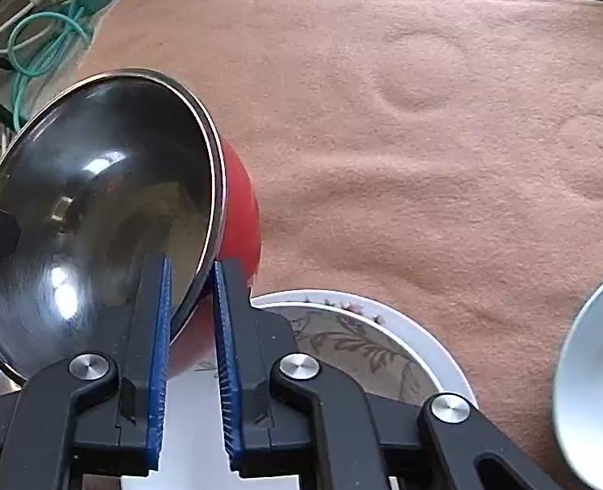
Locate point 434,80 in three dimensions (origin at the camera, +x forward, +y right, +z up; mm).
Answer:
(314, 93, 105)

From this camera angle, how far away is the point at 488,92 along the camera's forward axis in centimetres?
30.0

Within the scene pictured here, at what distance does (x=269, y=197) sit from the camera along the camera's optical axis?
0.324m

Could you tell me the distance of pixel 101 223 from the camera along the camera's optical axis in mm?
188

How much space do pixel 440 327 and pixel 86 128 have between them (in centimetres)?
21.3

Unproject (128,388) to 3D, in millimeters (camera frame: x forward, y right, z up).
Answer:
(77, -27, -25)

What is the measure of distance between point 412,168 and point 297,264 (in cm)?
9.2

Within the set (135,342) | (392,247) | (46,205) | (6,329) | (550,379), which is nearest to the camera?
(135,342)

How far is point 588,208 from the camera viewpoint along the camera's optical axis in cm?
26.2

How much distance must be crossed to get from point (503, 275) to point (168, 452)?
0.696 ft

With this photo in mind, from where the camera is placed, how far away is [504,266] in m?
0.269

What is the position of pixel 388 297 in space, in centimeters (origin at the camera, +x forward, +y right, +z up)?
(29.1, 5.2, -3.2)

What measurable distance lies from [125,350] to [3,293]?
111 millimetres

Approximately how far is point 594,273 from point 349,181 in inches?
6.49

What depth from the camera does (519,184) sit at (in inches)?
10.91

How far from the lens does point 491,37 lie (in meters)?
0.309

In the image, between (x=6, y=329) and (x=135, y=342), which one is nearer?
(x=135, y=342)

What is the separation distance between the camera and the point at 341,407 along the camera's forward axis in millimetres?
77

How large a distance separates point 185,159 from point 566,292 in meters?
0.219

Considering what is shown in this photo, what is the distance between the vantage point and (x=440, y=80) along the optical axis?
0.313 m

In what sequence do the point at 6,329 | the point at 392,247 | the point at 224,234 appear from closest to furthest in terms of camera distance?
the point at 224,234 < the point at 6,329 < the point at 392,247

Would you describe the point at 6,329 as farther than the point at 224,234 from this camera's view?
Yes
